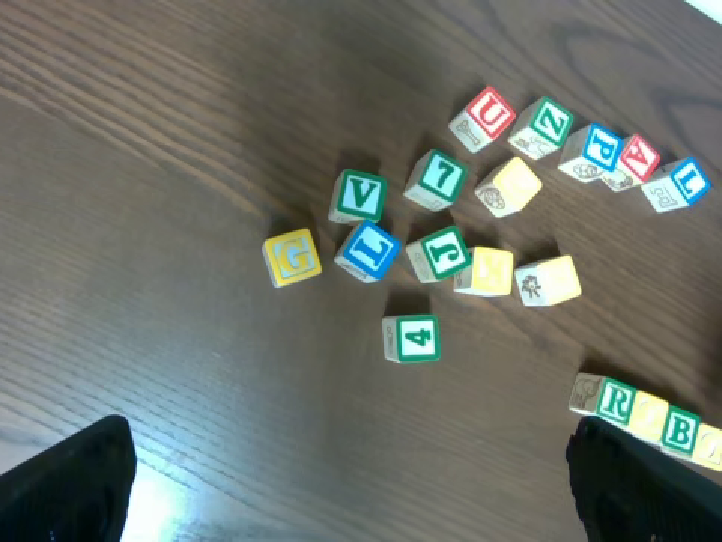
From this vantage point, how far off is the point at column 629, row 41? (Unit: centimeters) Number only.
43.1

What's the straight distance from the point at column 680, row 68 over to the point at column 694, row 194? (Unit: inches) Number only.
5.2

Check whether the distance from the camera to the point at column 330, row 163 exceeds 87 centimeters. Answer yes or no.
no

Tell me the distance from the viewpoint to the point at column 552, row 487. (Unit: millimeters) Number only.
374

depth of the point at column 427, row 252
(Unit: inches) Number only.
13.1

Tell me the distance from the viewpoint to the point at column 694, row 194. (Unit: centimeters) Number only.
39.3

